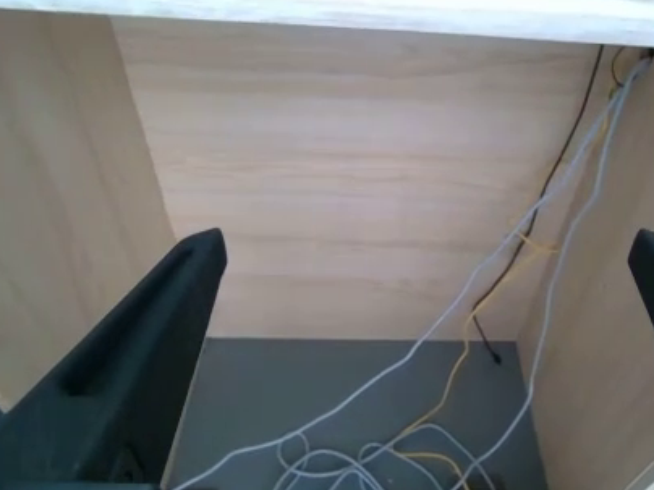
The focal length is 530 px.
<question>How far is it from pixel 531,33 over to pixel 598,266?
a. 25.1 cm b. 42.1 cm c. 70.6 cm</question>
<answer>c</answer>
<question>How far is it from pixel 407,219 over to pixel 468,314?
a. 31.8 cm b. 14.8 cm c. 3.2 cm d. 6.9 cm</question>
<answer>a</answer>
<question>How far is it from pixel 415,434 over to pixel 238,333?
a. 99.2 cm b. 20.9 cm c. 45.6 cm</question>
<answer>c</answer>
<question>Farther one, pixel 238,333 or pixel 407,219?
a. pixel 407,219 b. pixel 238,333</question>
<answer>b</answer>
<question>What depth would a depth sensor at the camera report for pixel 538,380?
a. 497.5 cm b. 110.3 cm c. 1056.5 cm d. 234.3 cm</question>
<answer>b</answer>
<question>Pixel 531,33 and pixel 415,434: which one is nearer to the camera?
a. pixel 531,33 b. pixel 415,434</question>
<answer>a</answer>
